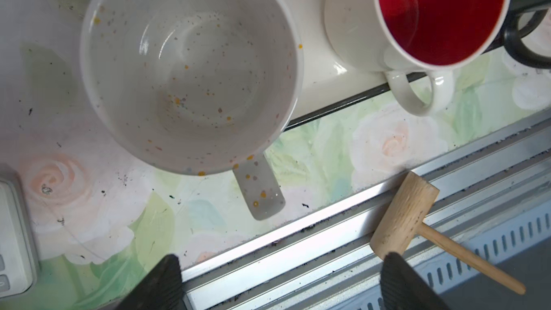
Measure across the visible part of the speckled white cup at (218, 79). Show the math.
Physical size ≈ 8.8 cm
Opposite edges: (80, 60), (299, 91)
Size in the image = √((299 - 80)² + (91 - 60)²) = 221 px
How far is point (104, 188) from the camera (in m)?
0.207
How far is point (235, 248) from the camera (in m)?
0.231
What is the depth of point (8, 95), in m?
0.189
